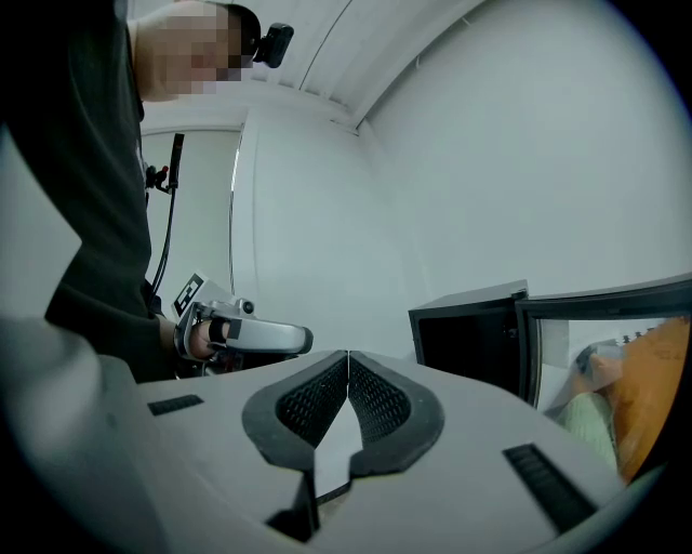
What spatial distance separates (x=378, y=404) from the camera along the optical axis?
0.231ft

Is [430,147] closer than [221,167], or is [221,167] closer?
[221,167]

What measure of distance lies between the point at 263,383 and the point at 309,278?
0.695 metres

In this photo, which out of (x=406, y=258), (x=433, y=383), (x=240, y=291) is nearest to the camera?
(x=433, y=383)

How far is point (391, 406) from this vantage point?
2.44 inches

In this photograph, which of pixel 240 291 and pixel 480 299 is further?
pixel 240 291

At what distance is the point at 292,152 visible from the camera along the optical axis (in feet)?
2.932

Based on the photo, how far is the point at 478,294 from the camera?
0.498 m

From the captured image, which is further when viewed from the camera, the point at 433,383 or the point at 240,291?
the point at 240,291

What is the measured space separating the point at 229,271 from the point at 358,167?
1.170 metres

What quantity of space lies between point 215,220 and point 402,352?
1212 millimetres

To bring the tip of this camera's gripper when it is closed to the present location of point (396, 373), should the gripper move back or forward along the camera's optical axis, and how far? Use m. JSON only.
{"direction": "back", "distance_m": 0.034}

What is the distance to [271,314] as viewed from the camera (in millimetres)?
618

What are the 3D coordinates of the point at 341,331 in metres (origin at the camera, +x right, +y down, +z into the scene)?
(-0.033, 0.273, 0.747)

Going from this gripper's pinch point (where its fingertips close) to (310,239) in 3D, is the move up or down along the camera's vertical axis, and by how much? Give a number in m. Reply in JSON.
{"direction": "up", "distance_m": 0.225}

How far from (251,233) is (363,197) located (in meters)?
0.780

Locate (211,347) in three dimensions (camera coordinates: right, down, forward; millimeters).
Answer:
(-146, 79, 135)

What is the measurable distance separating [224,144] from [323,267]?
1036 millimetres

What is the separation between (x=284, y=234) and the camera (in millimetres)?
737

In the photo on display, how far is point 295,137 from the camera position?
3.096 ft

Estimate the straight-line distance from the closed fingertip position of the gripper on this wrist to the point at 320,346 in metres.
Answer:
0.645

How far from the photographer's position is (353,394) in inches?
3.72

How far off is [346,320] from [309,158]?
1051mm

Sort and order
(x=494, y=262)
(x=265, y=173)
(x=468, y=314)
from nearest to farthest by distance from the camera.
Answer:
(x=468, y=314) → (x=494, y=262) → (x=265, y=173)

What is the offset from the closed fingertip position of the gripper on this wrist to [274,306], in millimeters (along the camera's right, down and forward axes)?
(-297, 82, 523)

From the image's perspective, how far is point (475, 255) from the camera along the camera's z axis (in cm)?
73.3

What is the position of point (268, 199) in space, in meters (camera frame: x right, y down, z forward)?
(-0.400, -0.375, 0.734)
